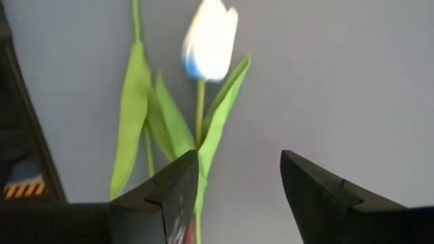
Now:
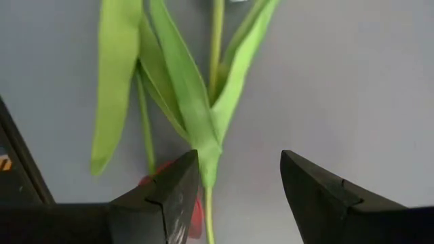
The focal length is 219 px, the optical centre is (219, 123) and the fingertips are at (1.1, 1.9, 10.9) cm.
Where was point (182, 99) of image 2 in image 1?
[177, 148]
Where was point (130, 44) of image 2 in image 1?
[141, 109]
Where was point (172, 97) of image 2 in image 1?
[170, 145]
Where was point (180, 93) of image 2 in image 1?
[175, 144]
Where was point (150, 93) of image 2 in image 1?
[154, 141]
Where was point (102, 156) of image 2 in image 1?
[119, 184]
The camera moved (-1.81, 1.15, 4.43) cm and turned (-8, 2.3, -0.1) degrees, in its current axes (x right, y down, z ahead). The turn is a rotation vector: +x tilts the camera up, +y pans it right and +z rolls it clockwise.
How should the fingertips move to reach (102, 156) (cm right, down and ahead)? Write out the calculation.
In image 1: (119, 184)
Lens distortion: small
Without the rotation = (119, 184) rotated by (8, -2.3, 0.1) degrees = (111, 153)
Disparity in x = 111 - 102 = 9 px, too small to triangulate
Depth ≈ 14.6 cm
Right of the camera = (x - centre x) · depth / focal length = (102 - 219) · 14.6 / 219 = -7.8 cm
Down from the camera = (y - centre y) · depth / focal length = (156 - 123) · 14.6 / 219 = 2.2 cm
From the fingertips = (right, down, depth) - fingertips = (-7.8, 2.2, 14.6) - (1.1, 1.9, 10.9) = (-8.9, 0.3, 3.7) cm
Is that point where the fingertips would close? no
